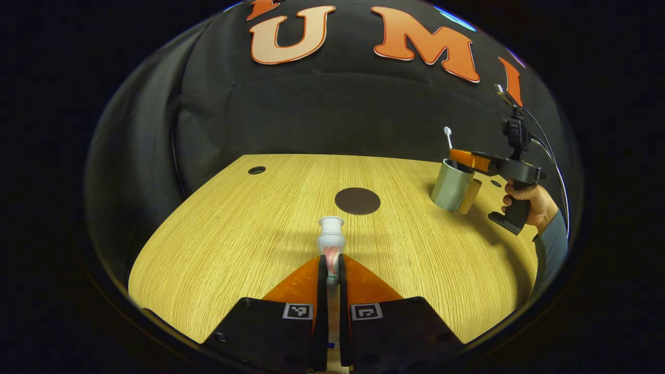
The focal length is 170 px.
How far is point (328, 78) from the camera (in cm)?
38.9
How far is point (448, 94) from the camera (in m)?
0.358
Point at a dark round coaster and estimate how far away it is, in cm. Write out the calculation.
Pixel: (356, 200)
Endpoints: (335, 201), (380, 201)
Size in the image = 380 - 335 = 45 px
Physical size ~ 10.2 cm
Distance = focal length * physical size / size in the image = 170 * 10.2 / 45 = 38.5 cm
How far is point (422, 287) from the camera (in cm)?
18.5
